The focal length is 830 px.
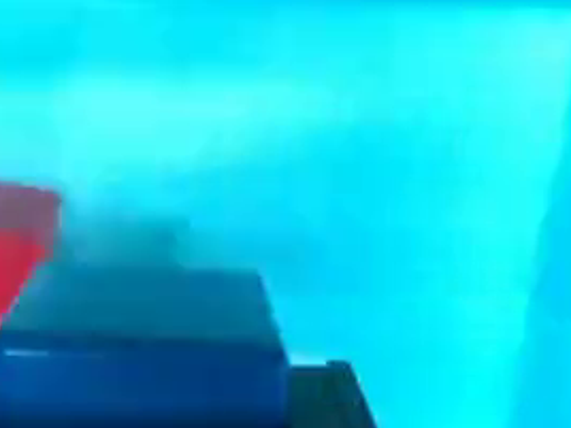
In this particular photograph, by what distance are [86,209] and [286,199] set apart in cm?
7.9

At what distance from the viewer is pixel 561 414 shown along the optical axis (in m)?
0.34

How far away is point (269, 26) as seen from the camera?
299 millimetres

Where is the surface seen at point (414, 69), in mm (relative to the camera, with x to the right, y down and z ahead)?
(48, -55, 313)

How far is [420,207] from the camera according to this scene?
33.6 cm

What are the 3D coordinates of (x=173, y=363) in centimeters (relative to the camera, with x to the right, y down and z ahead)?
(-1.7, 2.2, 12.3)

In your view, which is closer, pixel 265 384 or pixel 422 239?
pixel 265 384

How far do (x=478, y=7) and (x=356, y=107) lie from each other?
0.06m

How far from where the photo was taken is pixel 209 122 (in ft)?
1.02

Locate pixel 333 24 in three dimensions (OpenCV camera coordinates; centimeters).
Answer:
(1.7, -7.0, 30.2)

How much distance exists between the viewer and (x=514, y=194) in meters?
0.34

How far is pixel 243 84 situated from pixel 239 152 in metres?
0.03

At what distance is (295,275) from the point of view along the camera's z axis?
0.34 m

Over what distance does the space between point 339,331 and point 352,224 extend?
4.9cm

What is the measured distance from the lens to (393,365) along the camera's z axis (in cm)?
36.4

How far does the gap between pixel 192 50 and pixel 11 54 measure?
0.219 ft

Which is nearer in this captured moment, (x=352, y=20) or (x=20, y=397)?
(x=20, y=397)

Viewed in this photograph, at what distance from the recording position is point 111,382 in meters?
0.12

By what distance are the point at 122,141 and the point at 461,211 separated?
0.14m

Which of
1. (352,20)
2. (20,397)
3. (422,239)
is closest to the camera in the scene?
(20,397)

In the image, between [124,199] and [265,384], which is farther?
[124,199]

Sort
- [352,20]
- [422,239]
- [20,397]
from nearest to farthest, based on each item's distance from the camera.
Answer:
[20,397] → [352,20] → [422,239]

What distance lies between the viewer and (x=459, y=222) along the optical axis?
0.34 metres
